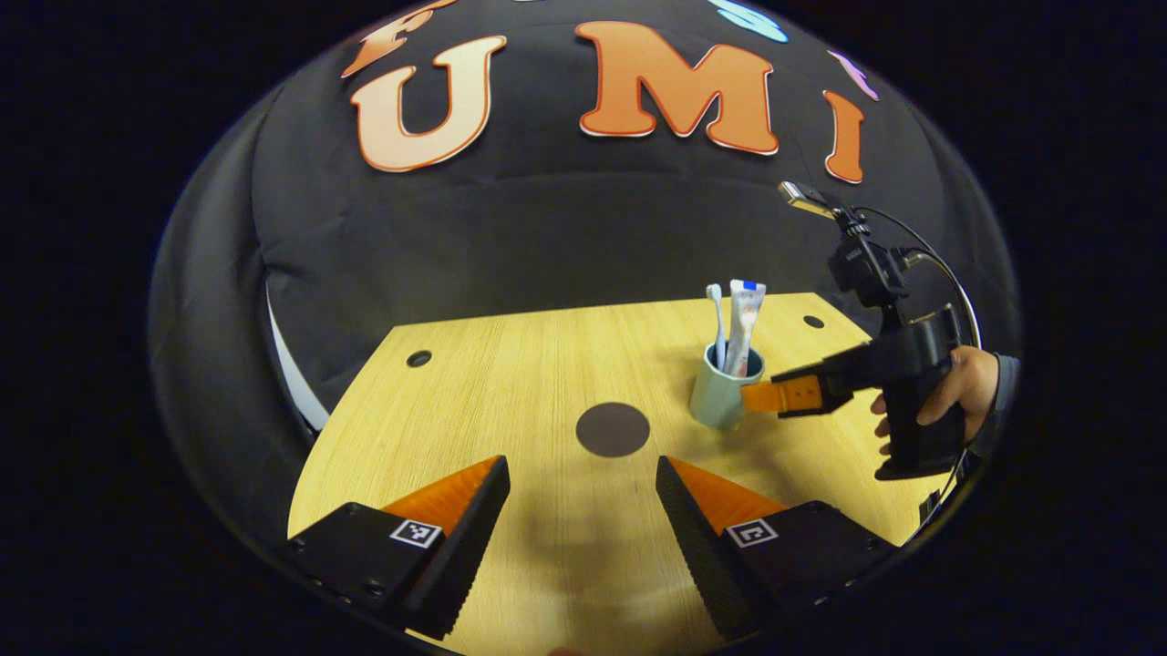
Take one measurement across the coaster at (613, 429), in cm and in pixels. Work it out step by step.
Physical size ≈ 9.1 cm
Edge pixels: (575, 430), (649, 430)
Apparent size = 649 - 575 = 74 px
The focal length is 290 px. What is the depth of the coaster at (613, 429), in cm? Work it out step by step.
Depth = focal length * physical size / apparent size = 290 * 9.1 / 74 = 35.7 cm
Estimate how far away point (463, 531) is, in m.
0.07
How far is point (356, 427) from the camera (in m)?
0.34
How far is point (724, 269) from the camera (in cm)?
56.6
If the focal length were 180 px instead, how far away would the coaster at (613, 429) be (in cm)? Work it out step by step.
Depth = focal length * physical size / apparent size = 180 * 9.1 / 74 = 22.1 cm
